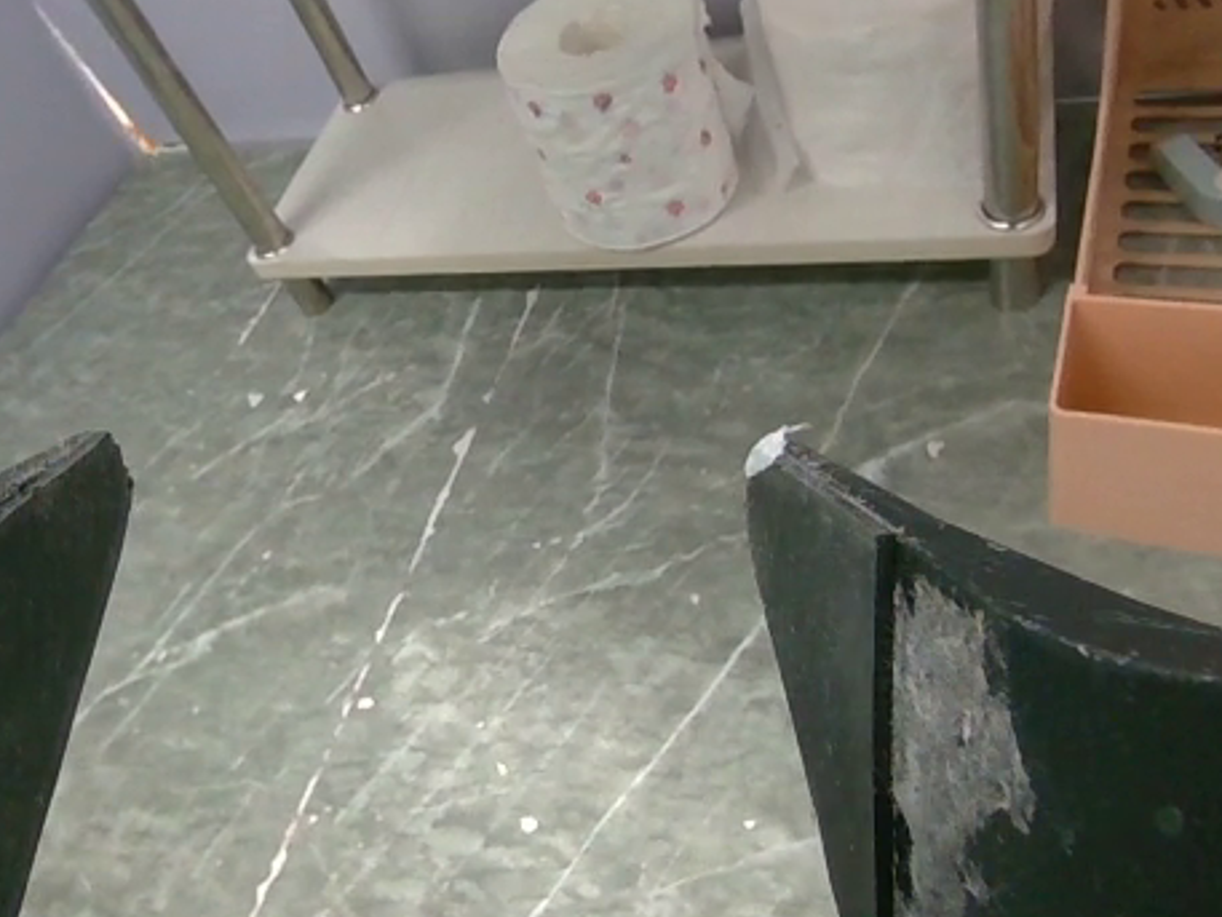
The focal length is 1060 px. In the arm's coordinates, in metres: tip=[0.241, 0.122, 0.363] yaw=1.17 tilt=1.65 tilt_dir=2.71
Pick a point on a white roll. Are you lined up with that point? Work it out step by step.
White roll: at (862, 14)
Where the gripper would land if it went straight down: below the picture
Gap right in the picture: about 0.127 m
Gap up in the picture: about 0.370 m
Picture right, in the arm's axes = (cos(yaw), sin(yaw)) = (cos(1.17), sin(1.17)) = (0.390, 0.921)
Picture up, in the arm's axes = (-sin(yaw), cos(yaw)) = (-0.921, 0.390)
Move = gap right * picture right + gap up * picture up = 0.127 * (0.390, 0.921) + 0.370 * (-0.921, 0.390) = (-0.291, 0.261) m
Target = tip + move = (0.241, 0.122) + (-0.291, 0.261) = (-0.050, 0.383) m
Length of the move = sqrt((-0.291)^2 + 0.261^2) = 0.391 m
Lined up (within 0.02 m)? 0.391 >= 0.02, so no
